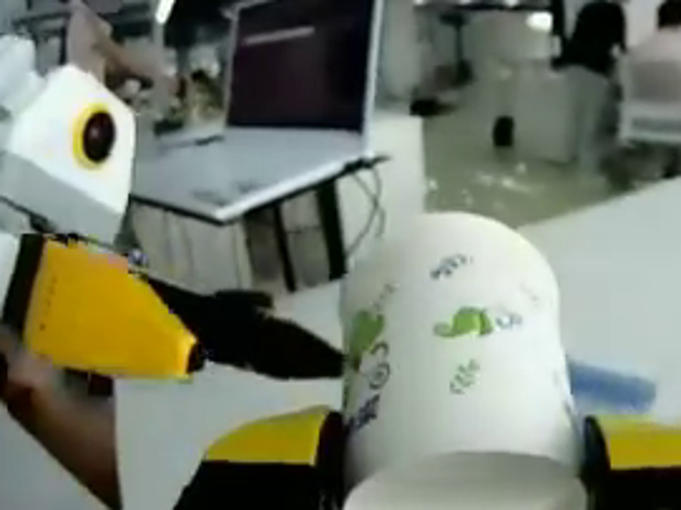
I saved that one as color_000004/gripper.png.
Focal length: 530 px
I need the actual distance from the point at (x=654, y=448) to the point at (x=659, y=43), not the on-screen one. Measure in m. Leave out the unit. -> 3.110
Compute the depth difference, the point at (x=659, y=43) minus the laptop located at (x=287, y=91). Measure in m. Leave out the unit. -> 1.636
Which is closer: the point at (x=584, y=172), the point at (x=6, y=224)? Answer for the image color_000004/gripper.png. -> point at (x=6, y=224)
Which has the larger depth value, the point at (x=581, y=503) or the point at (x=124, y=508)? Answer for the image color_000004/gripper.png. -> point at (x=124, y=508)
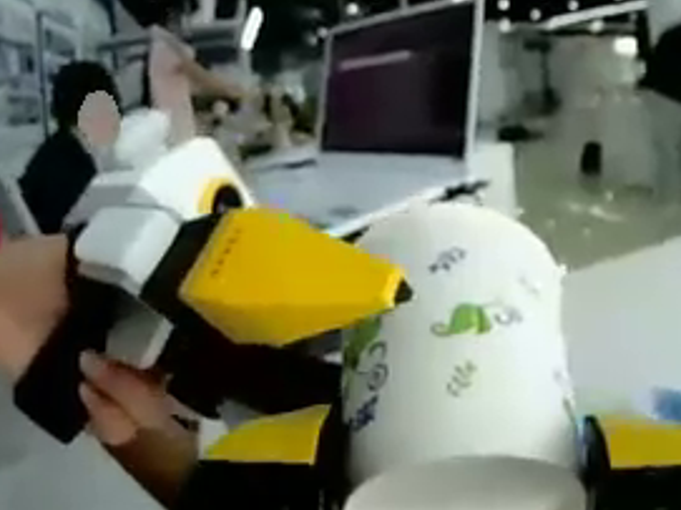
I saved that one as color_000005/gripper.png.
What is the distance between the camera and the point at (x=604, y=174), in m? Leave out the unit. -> 4.353
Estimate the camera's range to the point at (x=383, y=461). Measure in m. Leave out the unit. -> 0.093
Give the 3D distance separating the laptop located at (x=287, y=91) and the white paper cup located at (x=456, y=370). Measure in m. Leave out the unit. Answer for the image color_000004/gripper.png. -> 0.724
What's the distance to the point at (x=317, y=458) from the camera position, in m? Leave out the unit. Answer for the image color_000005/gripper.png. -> 0.095
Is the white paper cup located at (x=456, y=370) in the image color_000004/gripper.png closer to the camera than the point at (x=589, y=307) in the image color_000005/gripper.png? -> Yep
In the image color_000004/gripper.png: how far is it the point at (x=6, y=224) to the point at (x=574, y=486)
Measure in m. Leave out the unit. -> 0.186
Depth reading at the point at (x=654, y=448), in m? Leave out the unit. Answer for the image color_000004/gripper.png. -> 0.083
